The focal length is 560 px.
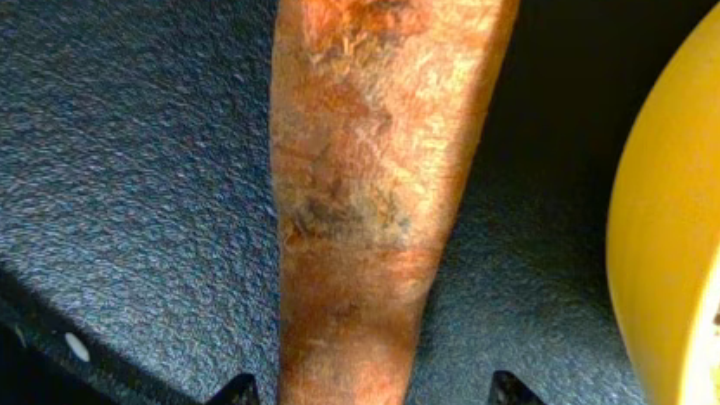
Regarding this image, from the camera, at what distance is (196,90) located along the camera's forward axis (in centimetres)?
9.3

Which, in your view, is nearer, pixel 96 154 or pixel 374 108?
pixel 374 108

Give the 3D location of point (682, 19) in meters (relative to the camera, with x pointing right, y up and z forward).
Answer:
(0.053, 0.030, 0.089)

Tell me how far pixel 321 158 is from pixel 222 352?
5.8 centimetres

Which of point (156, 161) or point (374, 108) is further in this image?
point (156, 161)

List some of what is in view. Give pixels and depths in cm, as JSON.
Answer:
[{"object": "round black tray", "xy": [49, 97], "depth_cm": 9.3}]

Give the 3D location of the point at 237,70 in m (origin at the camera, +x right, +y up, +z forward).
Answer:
(-0.020, 0.022, 0.092)

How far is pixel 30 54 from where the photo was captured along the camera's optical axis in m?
0.091

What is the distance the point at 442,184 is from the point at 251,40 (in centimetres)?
4.2

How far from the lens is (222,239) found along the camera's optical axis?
0.334 feet

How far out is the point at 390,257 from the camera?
72 millimetres

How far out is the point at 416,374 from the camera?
0.112m

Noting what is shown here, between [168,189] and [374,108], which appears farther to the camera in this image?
[168,189]

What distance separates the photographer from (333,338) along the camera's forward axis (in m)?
0.078

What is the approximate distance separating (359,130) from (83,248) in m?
0.063

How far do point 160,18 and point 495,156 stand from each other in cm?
5.9

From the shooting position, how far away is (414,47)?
0.202ft

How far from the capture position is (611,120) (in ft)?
0.310
